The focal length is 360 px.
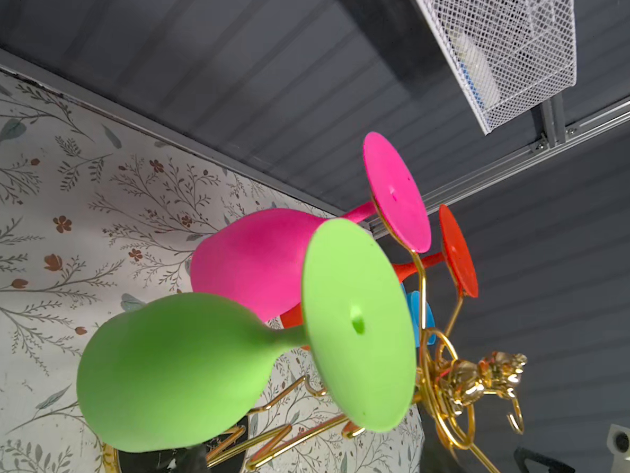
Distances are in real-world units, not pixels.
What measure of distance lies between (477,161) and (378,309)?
30.92 inches

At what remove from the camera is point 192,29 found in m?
0.42

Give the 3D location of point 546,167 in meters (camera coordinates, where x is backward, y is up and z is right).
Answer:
(-0.800, 0.141, 0.513)

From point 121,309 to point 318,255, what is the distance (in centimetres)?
32.3

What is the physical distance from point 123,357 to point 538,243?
0.84 metres

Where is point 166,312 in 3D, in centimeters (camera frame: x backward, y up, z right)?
(-17.7, -3.6, -7.4)

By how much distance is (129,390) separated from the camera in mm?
169

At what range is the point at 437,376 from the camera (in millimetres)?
209

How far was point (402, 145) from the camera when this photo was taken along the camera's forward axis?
0.71 meters

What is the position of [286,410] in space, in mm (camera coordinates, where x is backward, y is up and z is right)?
(-491, -230, -40)

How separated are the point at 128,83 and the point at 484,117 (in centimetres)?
44.7

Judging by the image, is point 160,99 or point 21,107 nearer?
point 21,107

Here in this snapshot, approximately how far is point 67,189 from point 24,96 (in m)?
0.10

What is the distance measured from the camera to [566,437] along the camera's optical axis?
2.225 ft

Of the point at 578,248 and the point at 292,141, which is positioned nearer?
the point at 292,141

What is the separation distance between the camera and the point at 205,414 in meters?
0.17

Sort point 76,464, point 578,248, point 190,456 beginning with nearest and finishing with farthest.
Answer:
point 190,456, point 76,464, point 578,248

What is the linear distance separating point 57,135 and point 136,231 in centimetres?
11.9

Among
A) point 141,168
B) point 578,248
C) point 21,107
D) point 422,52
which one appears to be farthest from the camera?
point 578,248

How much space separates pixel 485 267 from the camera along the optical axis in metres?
0.83

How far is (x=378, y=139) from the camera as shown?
9.09 inches

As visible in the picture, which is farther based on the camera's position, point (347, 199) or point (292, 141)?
point (347, 199)

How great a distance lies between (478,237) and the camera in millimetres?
855
